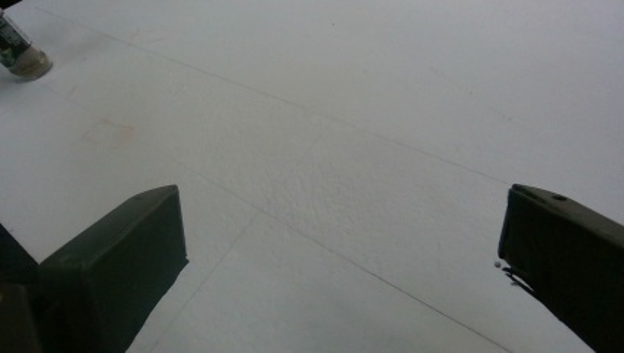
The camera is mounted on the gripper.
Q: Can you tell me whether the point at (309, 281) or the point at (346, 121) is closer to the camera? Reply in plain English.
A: The point at (309, 281) is closest.
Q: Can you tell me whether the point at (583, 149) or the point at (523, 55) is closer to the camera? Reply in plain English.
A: The point at (583, 149) is closest.
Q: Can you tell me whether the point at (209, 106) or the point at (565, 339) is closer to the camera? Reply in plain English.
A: The point at (565, 339) is closest.
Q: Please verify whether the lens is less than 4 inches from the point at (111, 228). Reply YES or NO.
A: YES
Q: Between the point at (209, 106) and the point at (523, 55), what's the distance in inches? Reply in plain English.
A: Best guess: 10.7 inches.
